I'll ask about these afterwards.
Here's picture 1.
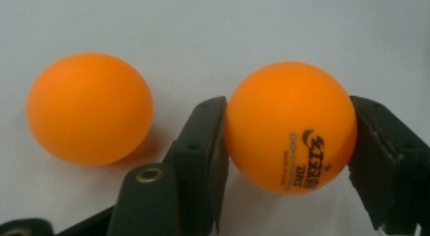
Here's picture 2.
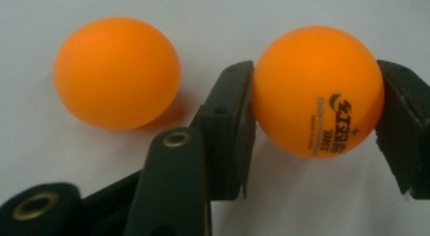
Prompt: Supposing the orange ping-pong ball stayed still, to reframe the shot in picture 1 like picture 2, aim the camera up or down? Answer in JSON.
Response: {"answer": "down"}

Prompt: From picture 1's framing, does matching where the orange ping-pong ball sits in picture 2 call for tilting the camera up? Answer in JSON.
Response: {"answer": "no"}

